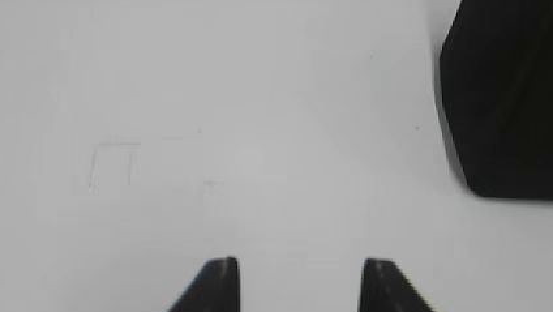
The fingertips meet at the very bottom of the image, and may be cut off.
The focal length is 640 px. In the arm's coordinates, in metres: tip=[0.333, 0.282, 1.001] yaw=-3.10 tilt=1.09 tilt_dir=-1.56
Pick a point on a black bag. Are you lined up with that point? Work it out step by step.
Black bag: at (548, 63)
Where the gripper would land, going straight down: below the picture
Offset right in the picture ~ 0.146 m
Offset up in the picture ~ 0.215 m
Picture right, in the arm's axes = (cos(yaw), sin(yaw)) = (cos(-3.10), sin(-3.10)) = (-0.999, -0.042)
Picture up, in the arm's axes = (-sin(yaw), cos(yaw)) = (0.042, -0.999)
Move = offset right * picture right + offset up * picture up = 0.146 * (-0.999, -0.042) + 0.215 * (0.042, -0.999) = (-0.137, -0.221) m
Goal = tip + move = (0.333, 0.282) + (-0.137, -0.221) = (0.196, 0.061) m
Distance to move = sqrt((-0.137)**2 + (-0.221)**2) = 0.260 m
Lined up (within 0.02 m)? 0.260 >= 0.02, so no
